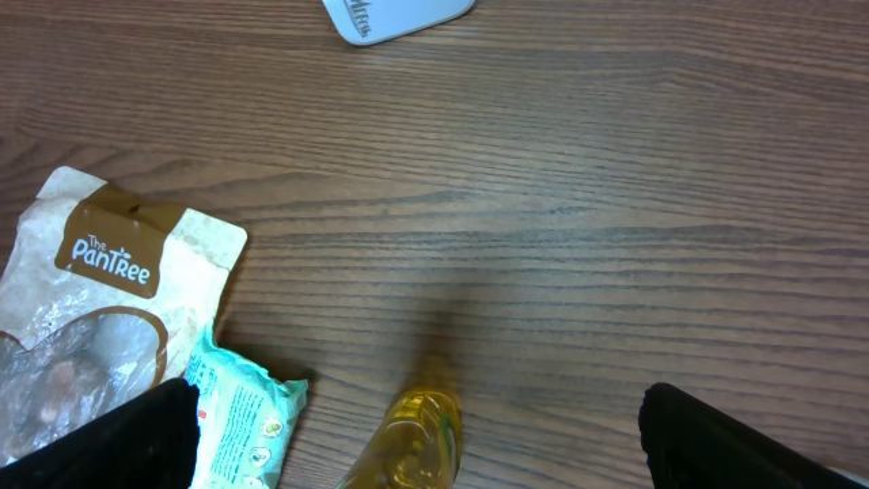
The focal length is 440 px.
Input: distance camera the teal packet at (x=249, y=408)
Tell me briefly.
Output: About 239 millimetres.
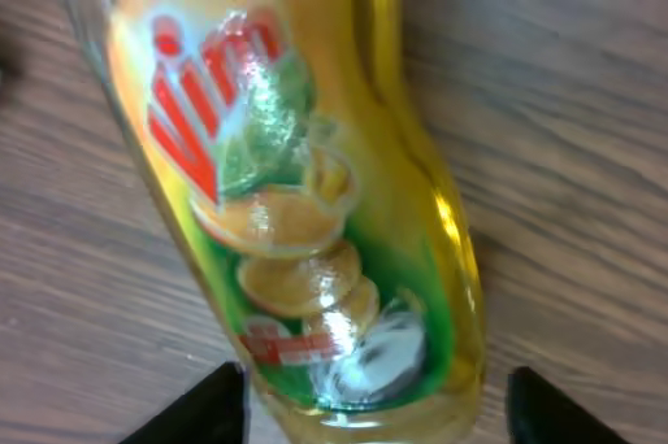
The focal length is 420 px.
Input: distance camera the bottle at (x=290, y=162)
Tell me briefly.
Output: About 69 millimetres.
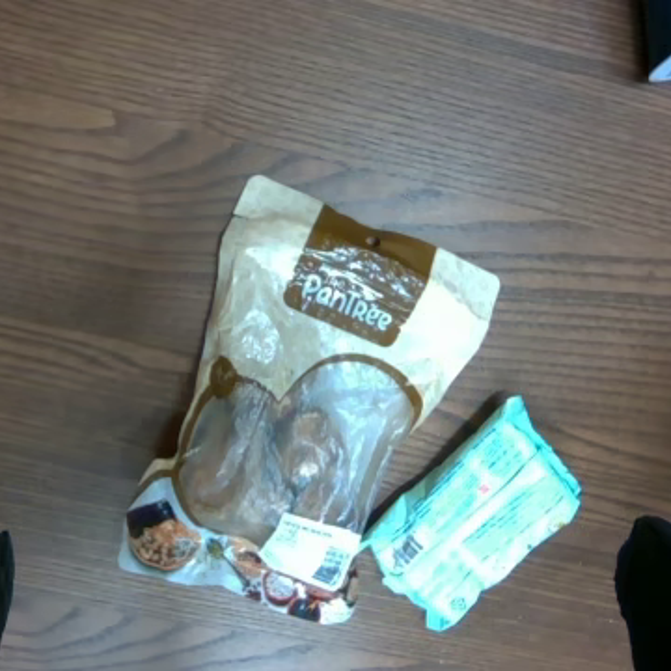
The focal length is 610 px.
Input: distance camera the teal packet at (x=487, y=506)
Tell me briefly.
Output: About 341 millimetres.
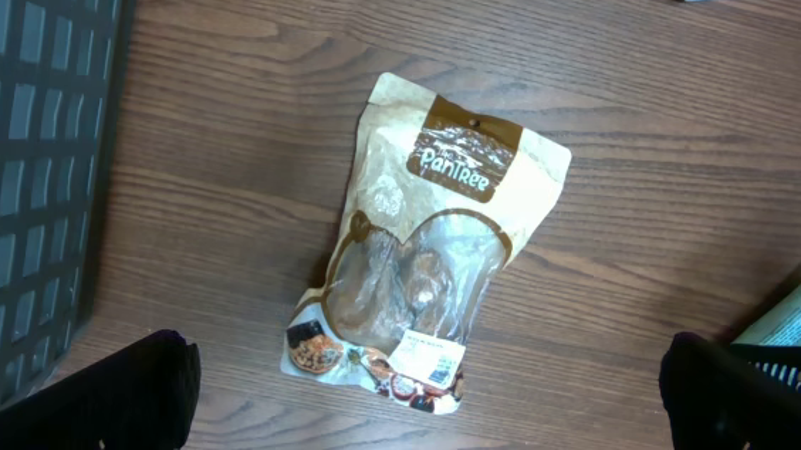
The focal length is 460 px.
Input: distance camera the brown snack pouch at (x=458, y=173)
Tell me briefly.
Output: About 333 millimetres.
